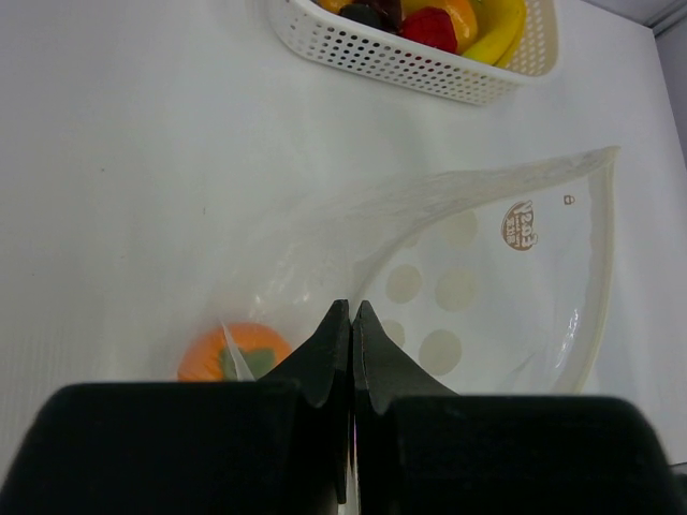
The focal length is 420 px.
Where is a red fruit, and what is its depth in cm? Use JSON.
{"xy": [427, 26], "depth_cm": 43.5}
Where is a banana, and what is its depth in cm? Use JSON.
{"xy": [499, 16], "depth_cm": 48.4}
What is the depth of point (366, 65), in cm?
43.5
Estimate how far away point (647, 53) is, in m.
0.723
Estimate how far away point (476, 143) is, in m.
0.508
